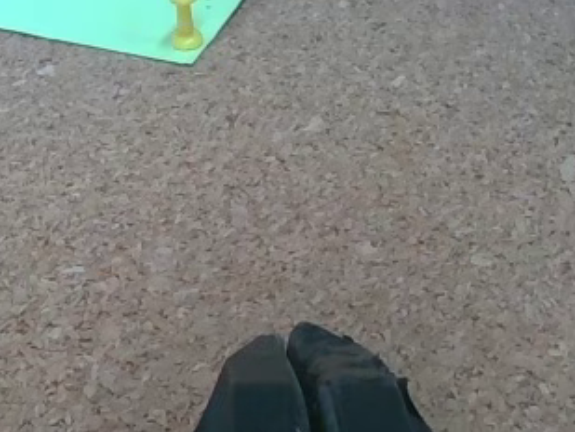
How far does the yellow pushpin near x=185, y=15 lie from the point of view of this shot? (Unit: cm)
Along the camera's viewing axis, the yellow pushpin near x=185, y=15 is 17.1 cm out.
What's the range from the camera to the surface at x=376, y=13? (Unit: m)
Relative to the camera, the surface at x=376, y=13 sits at a depth of 0.189 m.
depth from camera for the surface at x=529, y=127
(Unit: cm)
From where the picture was taken, the surface at x=529, y=127 is about 15.6 cm away.
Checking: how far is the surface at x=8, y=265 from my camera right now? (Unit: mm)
The z-distance from the camera to the surface at x=8, y=265 is 119 mm.
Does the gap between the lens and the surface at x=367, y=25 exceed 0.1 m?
yes
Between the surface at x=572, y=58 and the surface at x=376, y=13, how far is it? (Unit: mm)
The actual distance between the surface at x=376, y=13 and the surface at x=572, y=58 is close to 47 mm.
